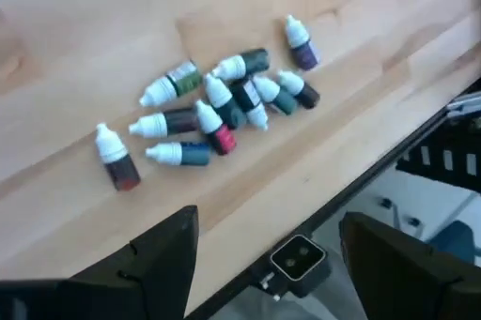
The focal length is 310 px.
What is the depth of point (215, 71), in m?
0.234
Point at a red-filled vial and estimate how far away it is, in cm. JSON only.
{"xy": [116, 159], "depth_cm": 20.7}
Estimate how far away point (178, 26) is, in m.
0.222
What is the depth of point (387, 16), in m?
0.324
